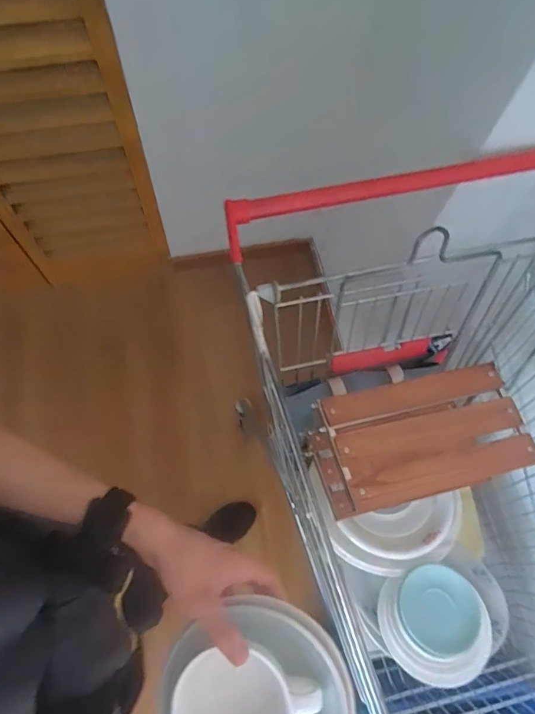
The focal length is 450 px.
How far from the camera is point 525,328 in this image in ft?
2.68

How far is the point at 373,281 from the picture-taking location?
0.67m

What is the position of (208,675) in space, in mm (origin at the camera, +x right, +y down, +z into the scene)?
(-52, 284, 379)

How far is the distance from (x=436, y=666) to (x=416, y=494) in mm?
350

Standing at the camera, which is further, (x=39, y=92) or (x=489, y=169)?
(x=39, y=92)

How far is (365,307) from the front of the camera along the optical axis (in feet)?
2.32

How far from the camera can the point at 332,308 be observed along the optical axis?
27.37 inches

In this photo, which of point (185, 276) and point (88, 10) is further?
point (185, 276)

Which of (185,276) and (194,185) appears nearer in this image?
(194,185)

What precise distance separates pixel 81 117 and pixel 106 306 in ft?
2.61

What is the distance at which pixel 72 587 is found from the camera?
42.9cm

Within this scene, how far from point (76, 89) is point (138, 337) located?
3.352 ft

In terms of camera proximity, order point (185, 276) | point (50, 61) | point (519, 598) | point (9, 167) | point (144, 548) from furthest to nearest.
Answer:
point (185, 276), point (9, 167), point (50, 61), point (519, 598), point (144, 548)

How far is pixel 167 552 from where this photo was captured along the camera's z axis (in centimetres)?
37.7

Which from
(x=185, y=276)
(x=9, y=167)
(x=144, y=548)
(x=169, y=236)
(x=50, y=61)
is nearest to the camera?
(x=144, y=548)

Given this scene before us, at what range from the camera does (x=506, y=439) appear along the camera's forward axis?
26.81 inches

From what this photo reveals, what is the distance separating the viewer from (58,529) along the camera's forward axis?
410 mm

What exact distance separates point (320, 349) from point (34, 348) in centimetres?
149.2

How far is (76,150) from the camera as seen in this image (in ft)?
3.98

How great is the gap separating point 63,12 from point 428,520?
1209mm

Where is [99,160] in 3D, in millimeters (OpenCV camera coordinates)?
(-464, -537, 1249)

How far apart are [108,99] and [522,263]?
0.99m

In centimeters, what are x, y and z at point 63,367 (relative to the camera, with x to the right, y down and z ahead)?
(-88.2, 5.1, 189.8)
